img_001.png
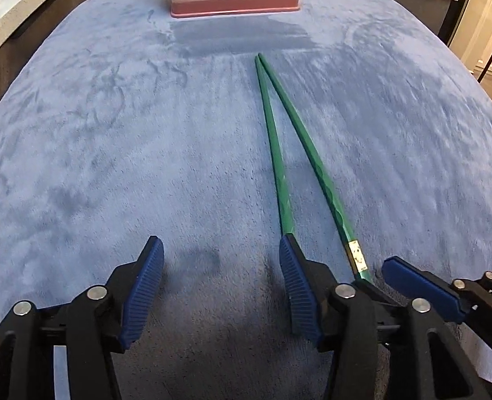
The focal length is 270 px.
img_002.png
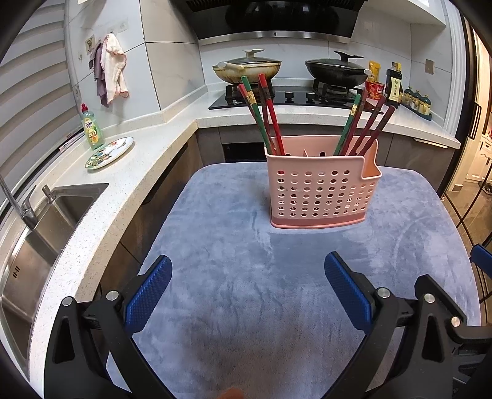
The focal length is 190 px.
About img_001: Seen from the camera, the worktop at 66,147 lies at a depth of 18.4 cm.
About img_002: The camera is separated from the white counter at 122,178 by 39.8 cm.
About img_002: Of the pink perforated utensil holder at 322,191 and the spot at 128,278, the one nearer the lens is the pink perforated utensil holder at 322,191.
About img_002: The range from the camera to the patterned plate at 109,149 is 53.3 cm.
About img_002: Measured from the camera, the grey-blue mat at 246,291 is 25.1 cm away.
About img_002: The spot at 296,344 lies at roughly 18.4 cm from the camera.
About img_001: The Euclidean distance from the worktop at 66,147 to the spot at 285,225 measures 18.3 cm.
